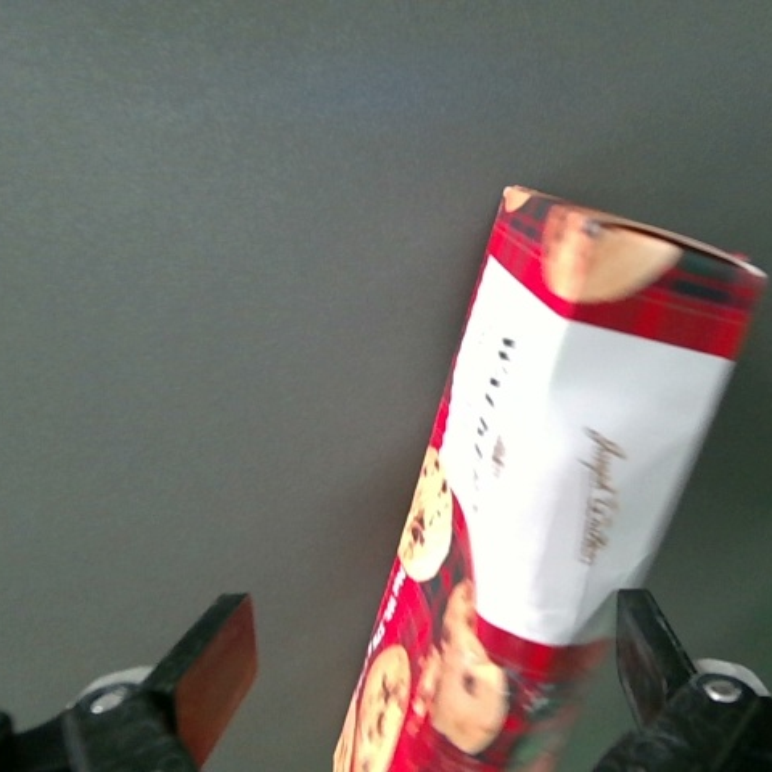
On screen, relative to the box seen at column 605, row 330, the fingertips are lower.
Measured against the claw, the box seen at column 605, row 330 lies right.
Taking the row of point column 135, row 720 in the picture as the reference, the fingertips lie above it.
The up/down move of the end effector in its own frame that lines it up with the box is 3 inches up.
